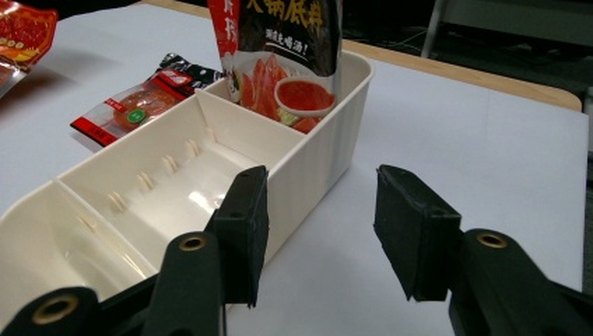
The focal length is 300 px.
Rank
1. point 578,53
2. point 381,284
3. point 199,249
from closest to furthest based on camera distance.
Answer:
point 199,249 → point 381,284 → point 578,53

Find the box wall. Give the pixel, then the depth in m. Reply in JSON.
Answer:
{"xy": [308, 164], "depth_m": 0.179}

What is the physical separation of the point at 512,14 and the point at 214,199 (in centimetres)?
167.4

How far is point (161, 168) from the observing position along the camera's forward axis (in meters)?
0.260

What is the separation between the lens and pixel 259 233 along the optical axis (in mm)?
81

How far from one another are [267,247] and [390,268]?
85 millimetres

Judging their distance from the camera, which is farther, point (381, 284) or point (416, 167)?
point (416, 167)

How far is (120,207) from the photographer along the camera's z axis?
23.7 centimetres

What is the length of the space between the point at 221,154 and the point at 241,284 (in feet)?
0.717

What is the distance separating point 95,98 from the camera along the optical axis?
36.5 centimetres

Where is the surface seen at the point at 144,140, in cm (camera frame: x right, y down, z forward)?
(-11.9, -2.2, 23.9)

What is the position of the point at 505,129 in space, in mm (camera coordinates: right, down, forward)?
(207, -39, 297)

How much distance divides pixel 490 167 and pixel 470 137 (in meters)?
0.039

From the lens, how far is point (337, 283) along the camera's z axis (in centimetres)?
20.0

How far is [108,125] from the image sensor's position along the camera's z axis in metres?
0.304

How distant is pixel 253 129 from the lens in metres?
0.240

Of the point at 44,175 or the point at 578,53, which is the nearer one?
the point at 44,175

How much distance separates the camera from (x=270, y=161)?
0.257 metres
